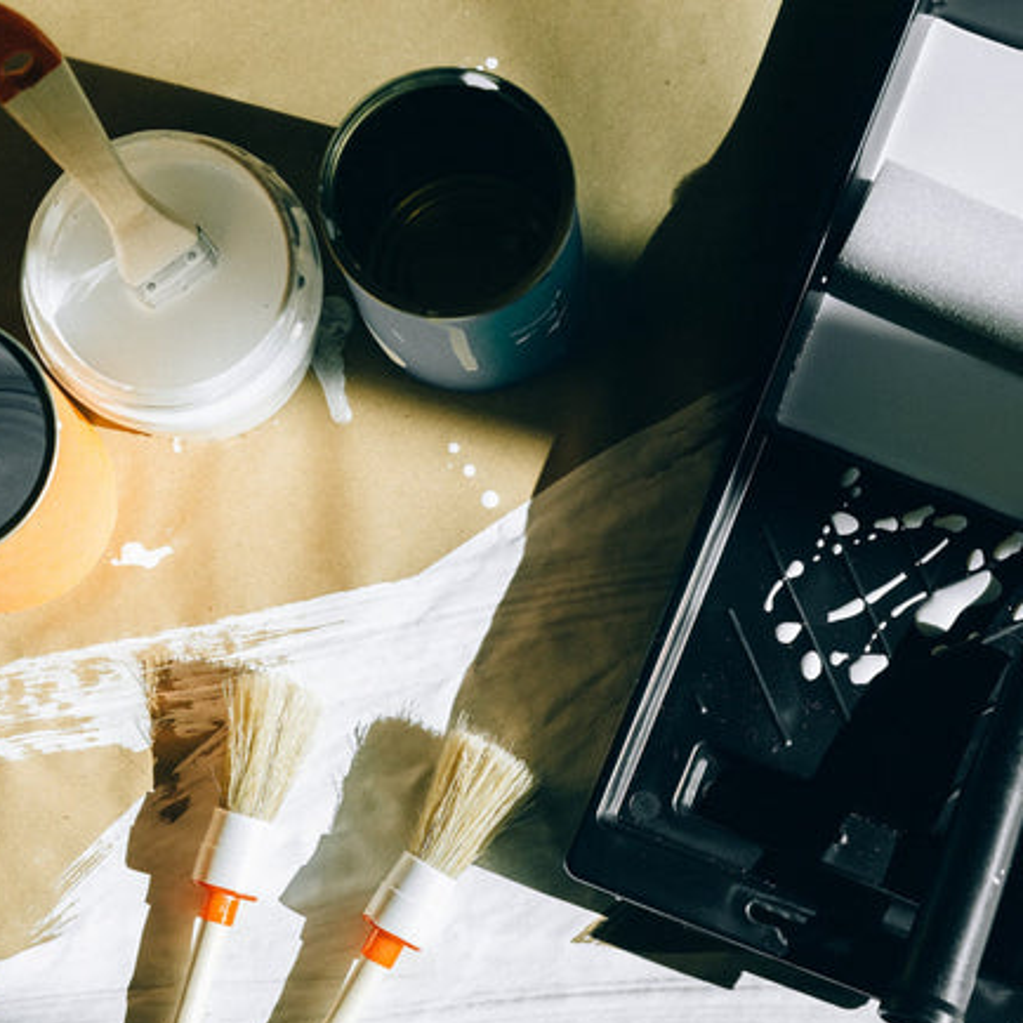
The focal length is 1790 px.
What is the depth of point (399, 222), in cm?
69.9
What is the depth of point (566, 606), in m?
0.70
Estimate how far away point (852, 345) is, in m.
0.68
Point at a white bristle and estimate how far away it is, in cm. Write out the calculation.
Pixel: (467, 800)
Opposite edges: (434, 866), (496, 743)
Size in pixels = sqrt((496 - 434)^2 + (866 - 743)^2) = 138 px
True size: about 5.2 cm
Depth = focal length * true size / size in pixels = 1790 * 5.2 / 138 = 67.4 cm
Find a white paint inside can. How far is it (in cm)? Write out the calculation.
Pixel: (199, 326)
Opposite edges: (38, 347), (314, 246)
Size in pixels = sqrt((314 - 38)^2 + (347 - 246)^2) = 294 px
True size: about 11.2 cm
Depth = focal length * true size / size in pixels = 1790 * 11.2 / 294 = 68.2 cm
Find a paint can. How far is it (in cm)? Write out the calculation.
Pixel: (456, 227)
Opposite edges: (411, 74), (505, 383)
Size in pixels = sqrt((505 - 411)^2 + (383 - 74)^2) = 323 px
True size: about 12.0 cm
Depth = focal length * true size / size in pixels = 1790 * 12.0 / 323 = 66.5 cm
